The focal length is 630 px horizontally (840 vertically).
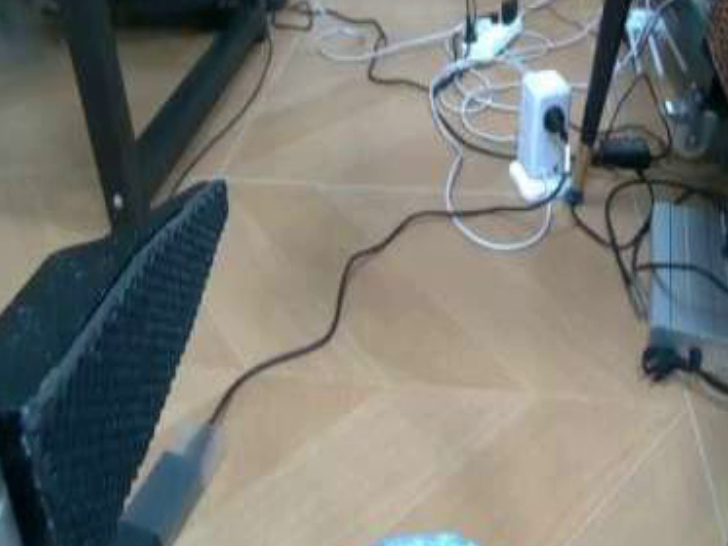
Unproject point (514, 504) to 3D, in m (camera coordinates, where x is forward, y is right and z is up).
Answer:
(0.732, 0.175, -0.199)

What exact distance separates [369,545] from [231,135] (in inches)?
32.49

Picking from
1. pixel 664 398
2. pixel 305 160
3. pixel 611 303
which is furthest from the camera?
pixel 305 160

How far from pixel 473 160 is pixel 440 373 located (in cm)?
45.9

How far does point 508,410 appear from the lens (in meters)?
0.82

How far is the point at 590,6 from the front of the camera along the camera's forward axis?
1.72 m

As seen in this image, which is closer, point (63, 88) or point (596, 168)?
point (596, 168)

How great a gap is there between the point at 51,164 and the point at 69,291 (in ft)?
4.46

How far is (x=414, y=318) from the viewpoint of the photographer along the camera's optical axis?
0.94m

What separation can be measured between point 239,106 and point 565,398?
922 millimetres

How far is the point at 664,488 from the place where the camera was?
725mm

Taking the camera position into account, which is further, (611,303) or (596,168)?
(596,168)

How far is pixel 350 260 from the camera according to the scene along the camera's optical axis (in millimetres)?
1049

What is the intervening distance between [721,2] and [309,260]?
0.84 metres

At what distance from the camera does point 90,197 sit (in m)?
1.23

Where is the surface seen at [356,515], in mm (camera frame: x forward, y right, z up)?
(743, -6, -206)

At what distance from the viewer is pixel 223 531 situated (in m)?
0.75

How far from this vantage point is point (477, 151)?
124.6cm

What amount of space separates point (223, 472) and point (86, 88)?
0.51 metres

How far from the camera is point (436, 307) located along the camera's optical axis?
957 millimetres

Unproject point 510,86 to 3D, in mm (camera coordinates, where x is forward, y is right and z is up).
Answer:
(1419, 342, 323)

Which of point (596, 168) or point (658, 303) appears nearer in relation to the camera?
point (658, 303)

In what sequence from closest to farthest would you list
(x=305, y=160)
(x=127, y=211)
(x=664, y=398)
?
(x=664, y=398), (x=127, y=211), (x=305, y=160)
